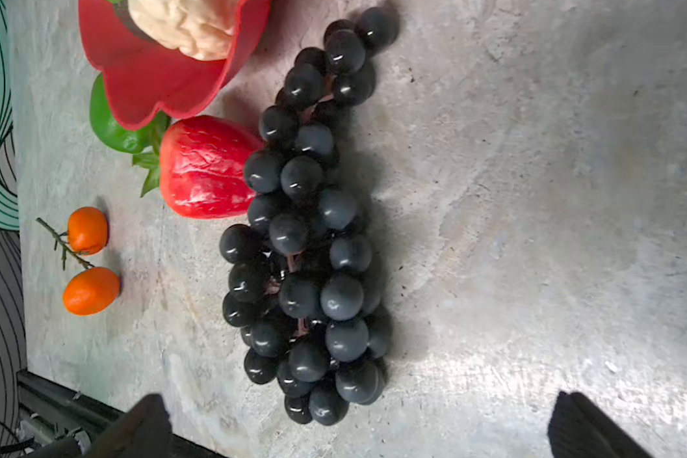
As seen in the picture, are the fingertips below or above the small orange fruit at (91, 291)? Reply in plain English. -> In the picture, the fingertips are below the small orange fruit at (91, 291).
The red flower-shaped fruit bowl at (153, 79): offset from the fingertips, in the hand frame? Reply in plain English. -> About 134 millimetres left, 5 millimetres up and 226 millimetres forward.
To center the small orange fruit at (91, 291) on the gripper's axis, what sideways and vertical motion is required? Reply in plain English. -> The sideways and vertical offset from the gripper's axis to the small orange fruit at (91, 291) is 231 millimetres left and 176 millimetres down.
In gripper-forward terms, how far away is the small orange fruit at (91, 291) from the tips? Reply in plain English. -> Estimated 237 millimetres.
